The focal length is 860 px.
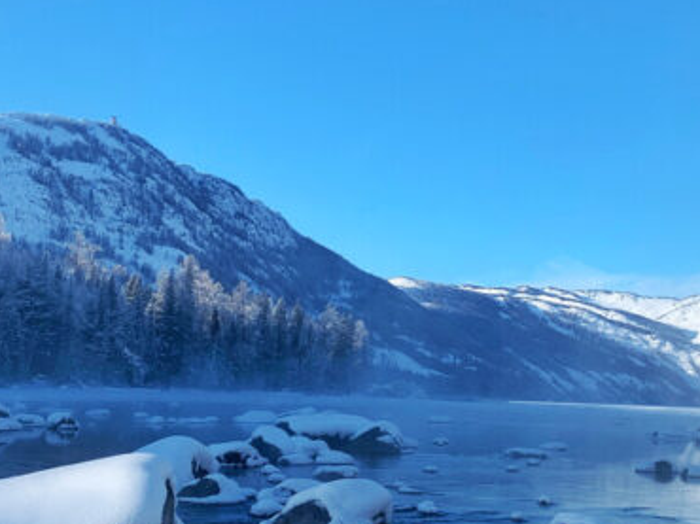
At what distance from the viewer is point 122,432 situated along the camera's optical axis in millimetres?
58341

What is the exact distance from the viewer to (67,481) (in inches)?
696

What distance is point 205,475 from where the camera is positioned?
3199 cm

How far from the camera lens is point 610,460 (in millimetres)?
50513

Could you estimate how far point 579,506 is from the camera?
97.3 feet

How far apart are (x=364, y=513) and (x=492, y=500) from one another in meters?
8.48

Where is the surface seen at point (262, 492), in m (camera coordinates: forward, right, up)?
(29.34, -2.90, -7.87)

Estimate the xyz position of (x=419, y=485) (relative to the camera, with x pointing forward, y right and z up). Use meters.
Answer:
(35.40, 2.94, -9.37)

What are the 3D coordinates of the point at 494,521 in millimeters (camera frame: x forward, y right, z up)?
(25807, 4484, -8017)

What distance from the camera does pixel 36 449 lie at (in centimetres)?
4441

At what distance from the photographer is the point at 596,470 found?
43926mm

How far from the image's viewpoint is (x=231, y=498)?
29.2 metres

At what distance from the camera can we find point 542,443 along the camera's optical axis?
6408 centimetres
